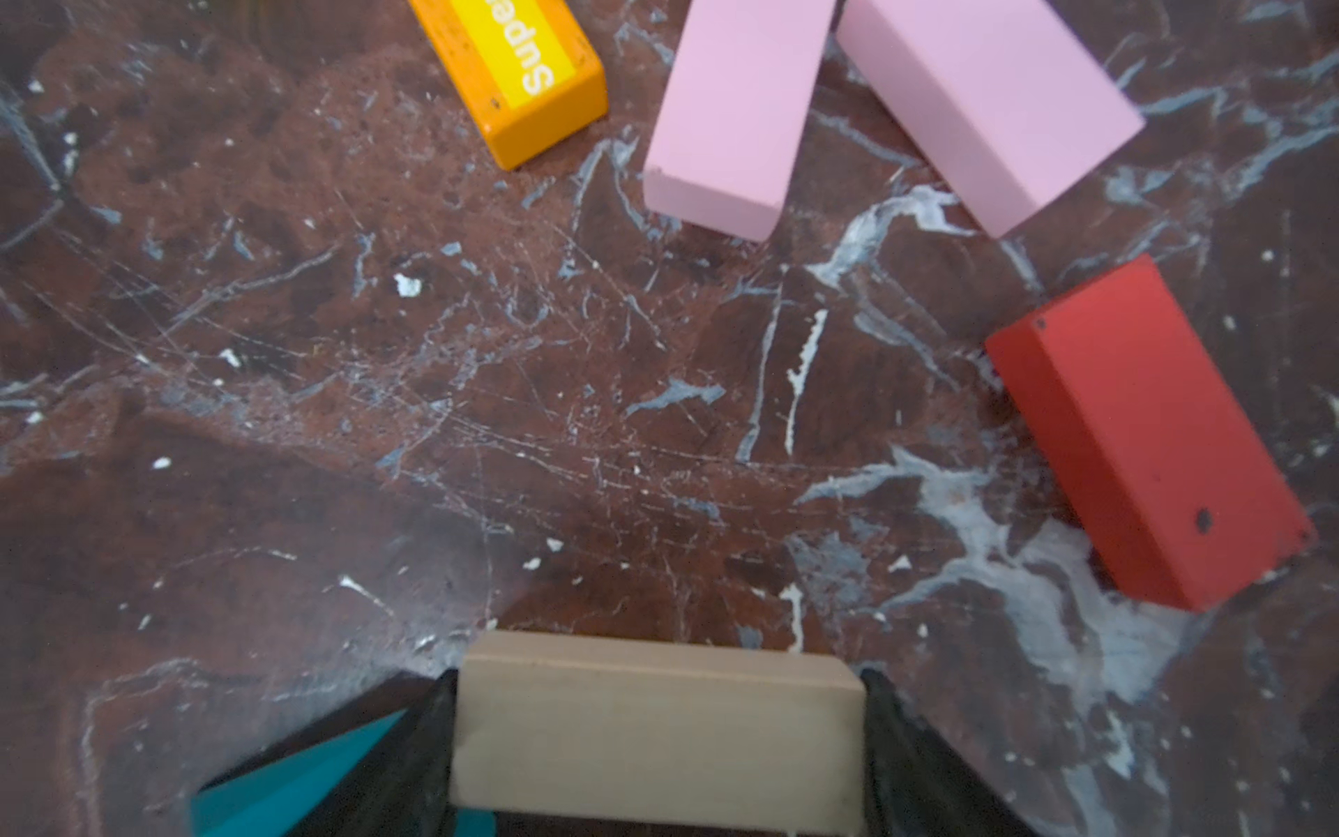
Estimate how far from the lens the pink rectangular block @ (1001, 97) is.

approximately 9.8 cm

